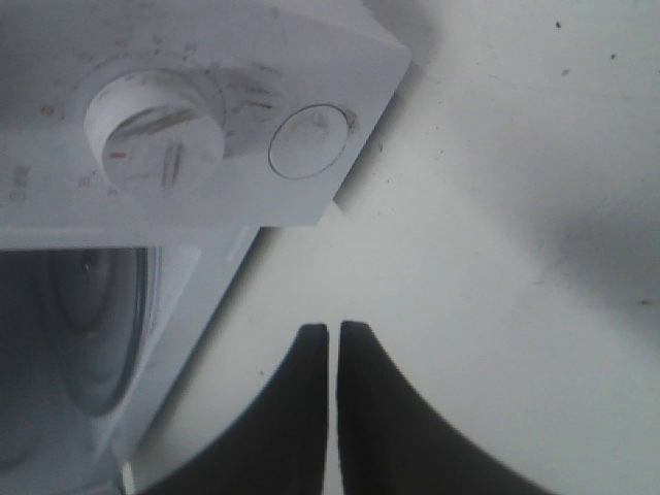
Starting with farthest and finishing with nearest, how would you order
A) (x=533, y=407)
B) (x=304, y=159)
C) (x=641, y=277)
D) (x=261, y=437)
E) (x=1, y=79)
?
1. (x=304, y=159)
2. (x=533, y=407)
3. (x=641, y=277)
4. (x=1, y=79)
5. (x=261, y=437)

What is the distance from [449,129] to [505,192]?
0.120 feet

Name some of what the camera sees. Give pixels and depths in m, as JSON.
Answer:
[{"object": "microwave", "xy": [310, 72], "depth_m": 0.180}]

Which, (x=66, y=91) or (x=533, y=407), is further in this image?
(x=533, y=407)

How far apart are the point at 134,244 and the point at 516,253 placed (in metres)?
0.142

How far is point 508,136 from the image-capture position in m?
0.189

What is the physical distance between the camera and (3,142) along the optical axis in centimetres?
14.5

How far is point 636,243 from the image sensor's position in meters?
0.157

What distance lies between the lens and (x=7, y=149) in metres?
0.147

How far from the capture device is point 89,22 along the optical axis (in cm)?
13.4

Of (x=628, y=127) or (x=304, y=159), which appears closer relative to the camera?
(x=628, y=127)

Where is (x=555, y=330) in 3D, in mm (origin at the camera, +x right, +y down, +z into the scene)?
(76, 35, 175)

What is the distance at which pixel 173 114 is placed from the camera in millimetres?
146

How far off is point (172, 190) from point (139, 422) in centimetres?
30.9

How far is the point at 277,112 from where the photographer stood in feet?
0.604

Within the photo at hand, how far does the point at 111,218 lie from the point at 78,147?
3.3 centimetres

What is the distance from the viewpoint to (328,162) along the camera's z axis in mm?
216

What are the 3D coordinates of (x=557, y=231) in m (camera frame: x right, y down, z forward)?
(0.077, 0.001, 0.175)
